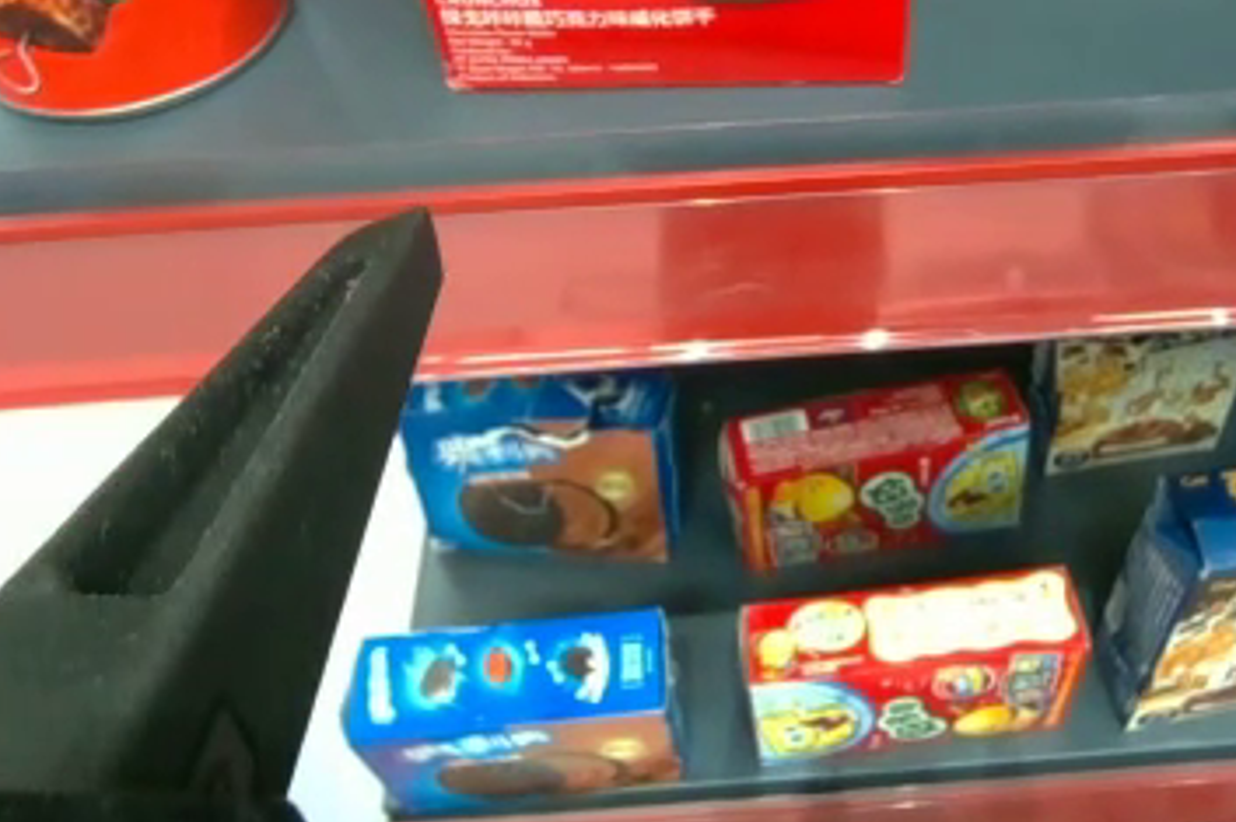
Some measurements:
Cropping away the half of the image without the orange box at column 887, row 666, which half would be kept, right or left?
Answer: right
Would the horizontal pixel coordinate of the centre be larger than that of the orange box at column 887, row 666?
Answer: no
